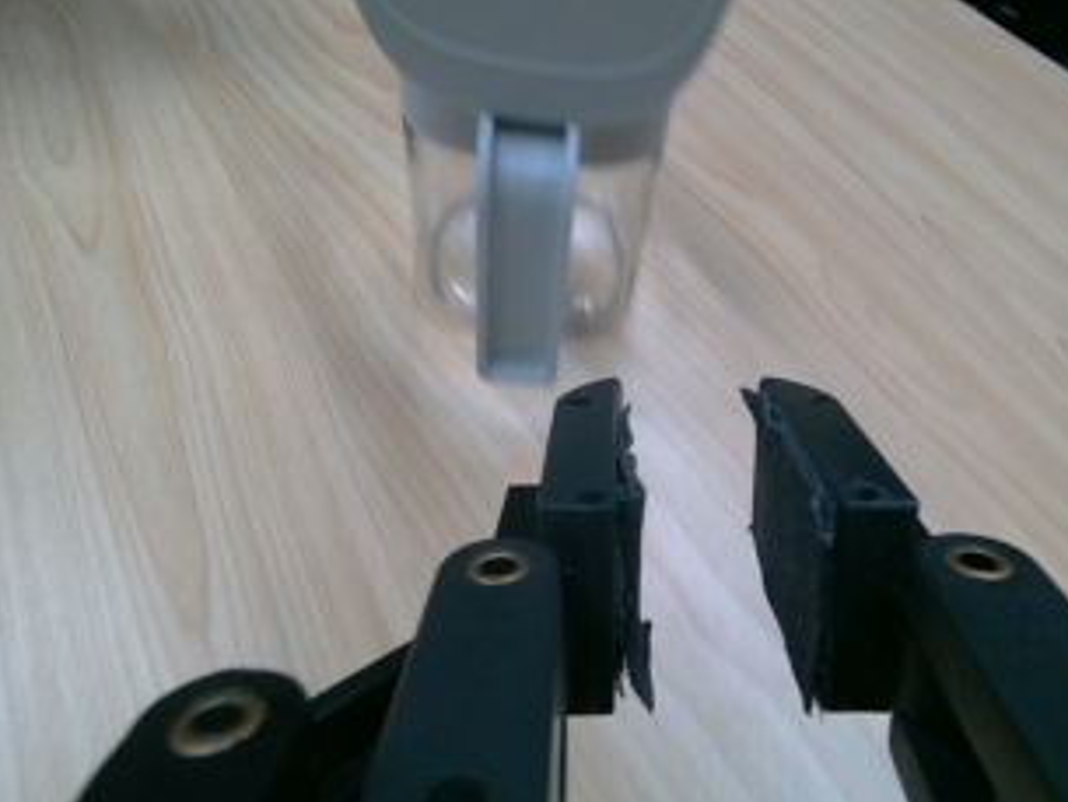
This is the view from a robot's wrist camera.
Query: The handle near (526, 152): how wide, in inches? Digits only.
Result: 0.8
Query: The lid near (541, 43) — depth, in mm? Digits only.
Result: 151
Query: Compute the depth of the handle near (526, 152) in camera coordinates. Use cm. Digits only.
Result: 16.1
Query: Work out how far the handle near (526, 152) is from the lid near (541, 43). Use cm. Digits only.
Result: 2.2
